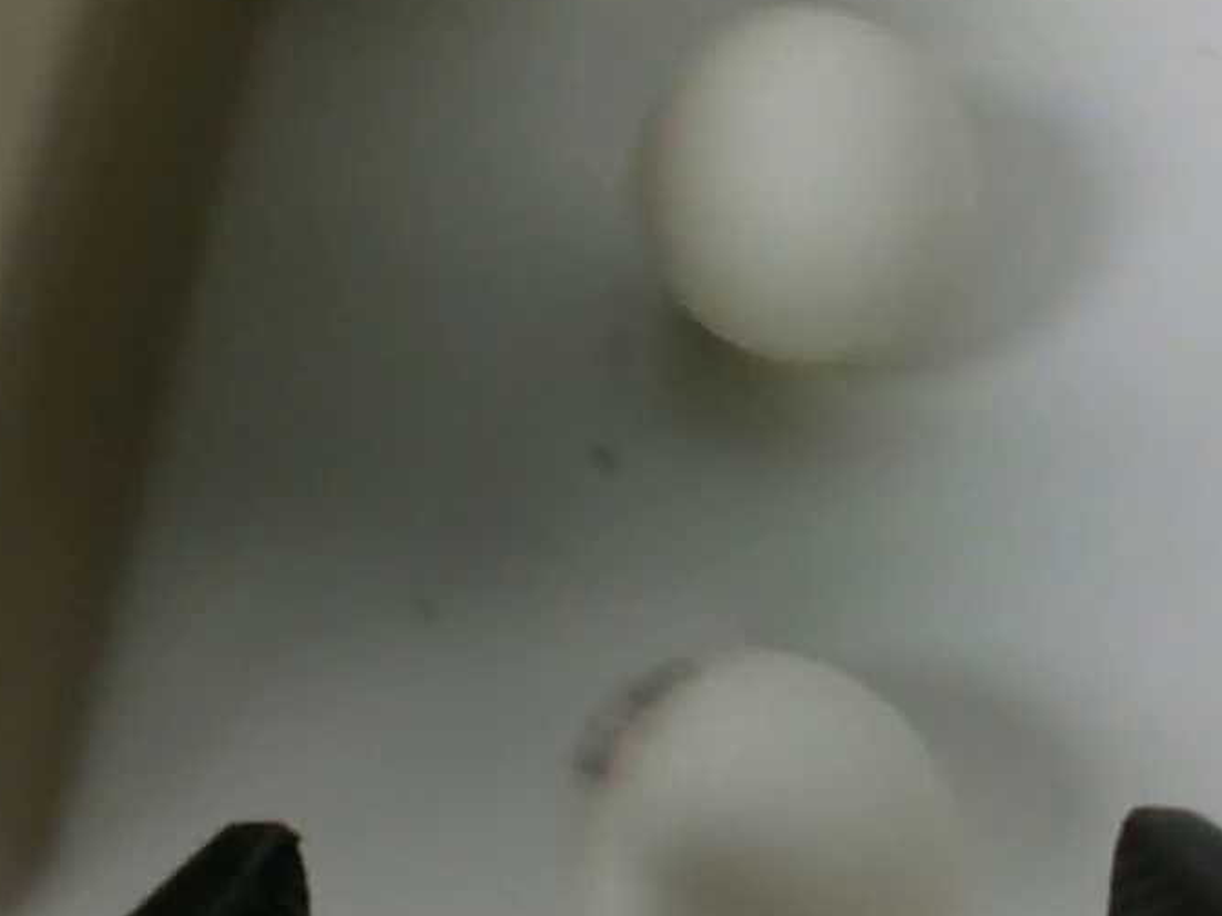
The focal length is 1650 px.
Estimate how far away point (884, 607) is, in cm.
20.0
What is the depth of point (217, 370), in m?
0.222
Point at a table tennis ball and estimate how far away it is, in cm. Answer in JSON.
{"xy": [811, 148], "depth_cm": 18.6}
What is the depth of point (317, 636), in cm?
20.6
